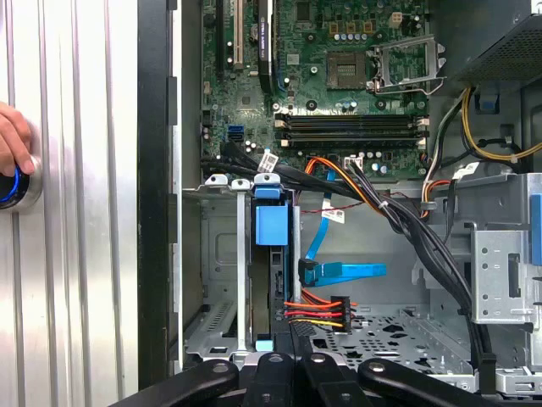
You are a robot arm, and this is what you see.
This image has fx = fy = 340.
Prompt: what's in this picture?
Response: An open computer case with its circuit board and cables exposed, next to a ribbed metal surface with a hand at the left edge.

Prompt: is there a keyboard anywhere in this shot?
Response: No, no keyboard in view.

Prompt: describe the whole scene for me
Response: A computer chassis lies open, with a green board at the top, bundled cables across the middle and bare metal bays below. Black gripper parts come in from the bottom edge. On the left, a hand holds a round dark object with a blue glow over a ribbed silver surface.

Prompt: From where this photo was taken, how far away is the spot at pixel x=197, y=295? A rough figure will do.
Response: around 347 mm

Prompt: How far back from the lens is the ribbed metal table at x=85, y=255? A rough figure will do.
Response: around 392 mm

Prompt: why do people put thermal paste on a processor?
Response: It fills tiny air gaps between the chip and the heatsink so heat transfers better.

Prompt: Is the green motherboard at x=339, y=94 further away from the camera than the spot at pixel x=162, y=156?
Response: yes

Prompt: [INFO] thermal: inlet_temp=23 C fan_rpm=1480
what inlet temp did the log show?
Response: The log shows an inlet temp of 23 C.

